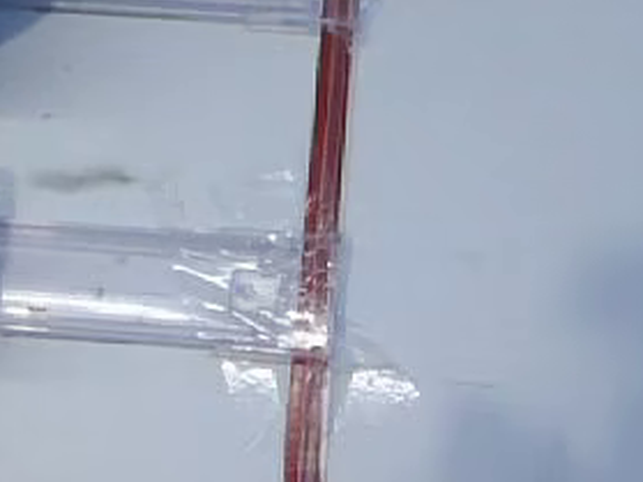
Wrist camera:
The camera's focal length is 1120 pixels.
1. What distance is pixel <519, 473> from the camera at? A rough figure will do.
13 inches.
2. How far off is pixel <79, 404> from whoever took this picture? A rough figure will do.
13 inches.
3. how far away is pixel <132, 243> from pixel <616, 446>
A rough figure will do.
6 inches.
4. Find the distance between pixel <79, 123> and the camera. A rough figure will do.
14 inches.
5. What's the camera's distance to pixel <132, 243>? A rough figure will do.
13 inches.
